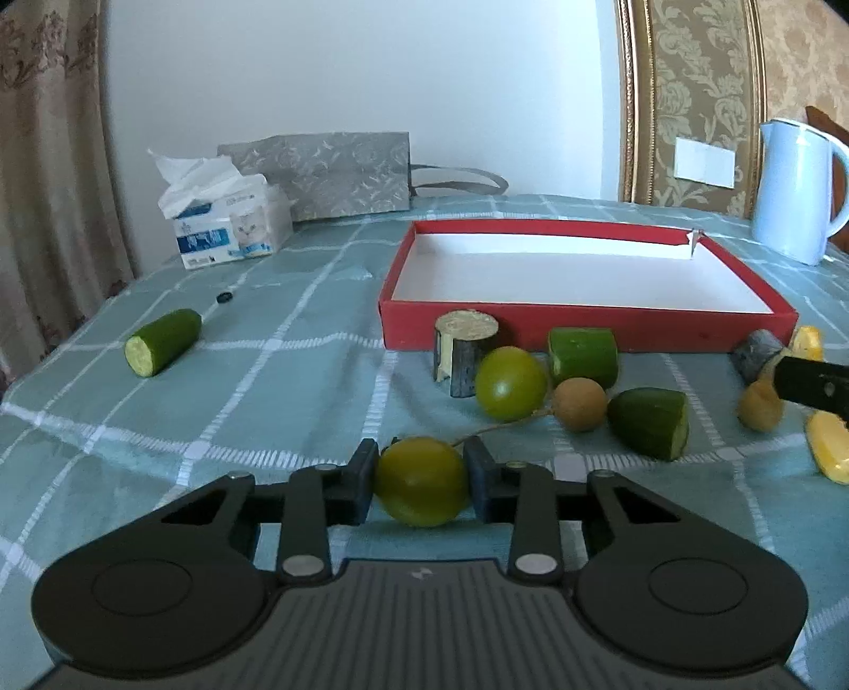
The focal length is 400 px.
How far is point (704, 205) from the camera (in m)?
0.676
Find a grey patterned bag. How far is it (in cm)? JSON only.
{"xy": [337, 173], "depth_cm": 51.4}
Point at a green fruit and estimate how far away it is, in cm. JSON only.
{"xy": [511, 384], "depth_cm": 17.7}
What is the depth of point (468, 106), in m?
0.706
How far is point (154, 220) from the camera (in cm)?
85.5
